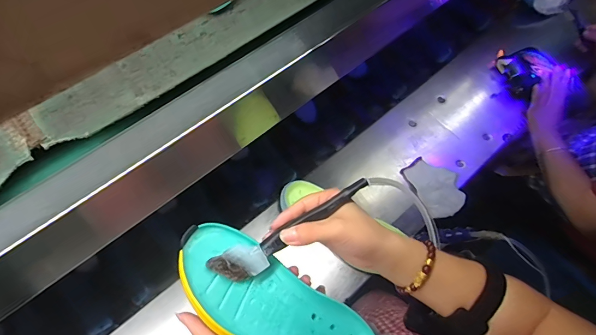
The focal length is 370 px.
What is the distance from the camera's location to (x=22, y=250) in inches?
26.25

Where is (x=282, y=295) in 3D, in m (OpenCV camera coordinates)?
(-0.015, 0.129, 0.371)

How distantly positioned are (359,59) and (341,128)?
187 millimetres

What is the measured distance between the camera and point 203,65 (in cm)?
40.1

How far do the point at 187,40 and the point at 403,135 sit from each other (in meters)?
0.601

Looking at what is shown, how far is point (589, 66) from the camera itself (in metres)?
1.081

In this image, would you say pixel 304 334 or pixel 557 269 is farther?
pixel 557 269

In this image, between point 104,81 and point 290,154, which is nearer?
point 104,81

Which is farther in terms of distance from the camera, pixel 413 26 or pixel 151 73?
pixel 413 26

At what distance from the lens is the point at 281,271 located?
14.78 inches

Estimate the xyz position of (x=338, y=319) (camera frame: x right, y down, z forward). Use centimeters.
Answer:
(4.1, 15.6, 37.8)

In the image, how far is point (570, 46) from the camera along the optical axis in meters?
1.045

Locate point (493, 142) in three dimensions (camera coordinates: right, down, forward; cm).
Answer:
(47.5, -6.0, 89.5)

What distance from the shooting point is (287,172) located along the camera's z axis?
0.888 m

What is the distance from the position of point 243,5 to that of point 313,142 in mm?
529

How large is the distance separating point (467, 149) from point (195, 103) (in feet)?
2.342

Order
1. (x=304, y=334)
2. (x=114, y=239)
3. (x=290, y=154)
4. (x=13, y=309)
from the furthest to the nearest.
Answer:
(x=290, y=154) > (x=114, y=239) > (x=13, y=309) > (x=304, y=334)

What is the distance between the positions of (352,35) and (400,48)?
16.5 centimetres

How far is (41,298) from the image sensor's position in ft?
2.276

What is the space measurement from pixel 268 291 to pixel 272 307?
1.6 centimetres

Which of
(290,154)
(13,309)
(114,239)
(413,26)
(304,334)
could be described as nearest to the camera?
(304,334)

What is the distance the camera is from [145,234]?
2.555 feet

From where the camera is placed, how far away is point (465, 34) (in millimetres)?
1084
